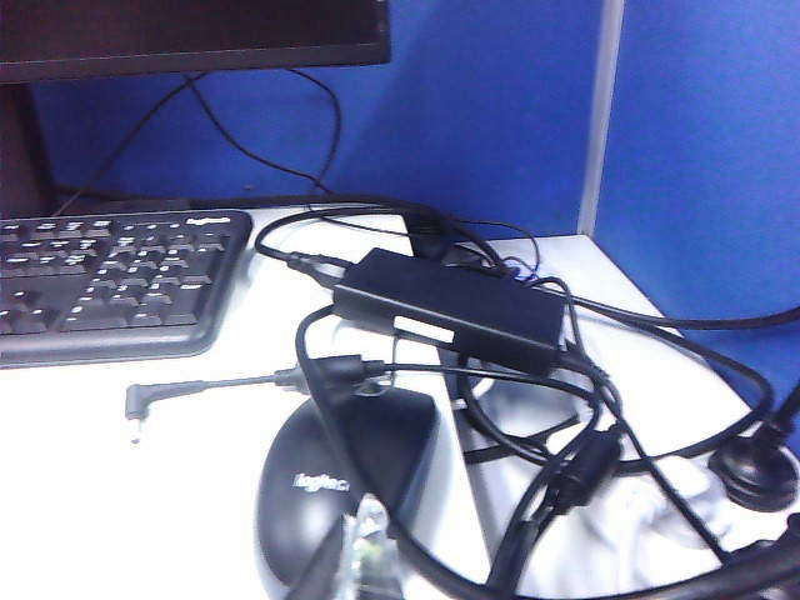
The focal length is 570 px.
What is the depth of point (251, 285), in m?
0.389
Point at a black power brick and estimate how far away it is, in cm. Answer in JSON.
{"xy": [501, 321], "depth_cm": 31.4}
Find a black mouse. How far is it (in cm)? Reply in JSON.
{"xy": [390, 424], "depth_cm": 21.7}
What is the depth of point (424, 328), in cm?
31.6
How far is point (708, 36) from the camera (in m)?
0.382
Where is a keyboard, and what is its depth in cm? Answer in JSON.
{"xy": [104, 288], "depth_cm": 34.4}
